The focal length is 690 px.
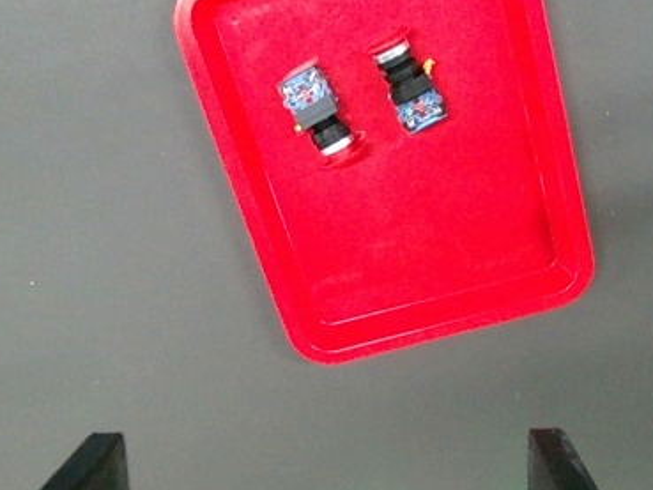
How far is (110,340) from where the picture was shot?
0.62 m

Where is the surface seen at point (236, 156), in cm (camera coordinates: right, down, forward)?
(-7.0, -6.9, 53.9)

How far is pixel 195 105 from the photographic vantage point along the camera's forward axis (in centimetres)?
54.3

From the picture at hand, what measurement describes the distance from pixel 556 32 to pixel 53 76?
1.277 ft

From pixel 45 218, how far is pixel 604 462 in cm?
54.9

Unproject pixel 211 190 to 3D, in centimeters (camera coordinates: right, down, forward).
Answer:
(-9.3, -4.5, 56.8)

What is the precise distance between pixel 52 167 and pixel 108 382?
0.660ft

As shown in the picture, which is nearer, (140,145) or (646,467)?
(140,145)

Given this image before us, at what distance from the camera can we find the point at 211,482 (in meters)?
0.67

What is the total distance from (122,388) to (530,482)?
1.776ft

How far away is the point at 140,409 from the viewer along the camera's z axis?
25.36 inches

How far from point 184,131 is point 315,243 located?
0.457ft

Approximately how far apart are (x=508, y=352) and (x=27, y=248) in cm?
42.3

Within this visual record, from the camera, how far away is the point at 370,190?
1.836ft

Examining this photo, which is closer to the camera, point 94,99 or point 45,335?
point 94,99

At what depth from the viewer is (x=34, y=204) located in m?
0.58

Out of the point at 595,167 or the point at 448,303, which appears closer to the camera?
the point at 595,167

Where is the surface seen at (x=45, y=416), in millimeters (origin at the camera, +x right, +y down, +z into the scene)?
(-257, 157, 652)

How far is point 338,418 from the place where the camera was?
63.7 cm

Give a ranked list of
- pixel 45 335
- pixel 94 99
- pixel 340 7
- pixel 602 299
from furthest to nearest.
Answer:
pixel 45 335, pixel 602 299, pixel 94 99, pixel 340 7

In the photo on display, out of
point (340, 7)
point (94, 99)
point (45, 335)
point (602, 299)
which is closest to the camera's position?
point (340, 7)

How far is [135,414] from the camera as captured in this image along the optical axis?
0.65 m

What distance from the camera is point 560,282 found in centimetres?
56.5
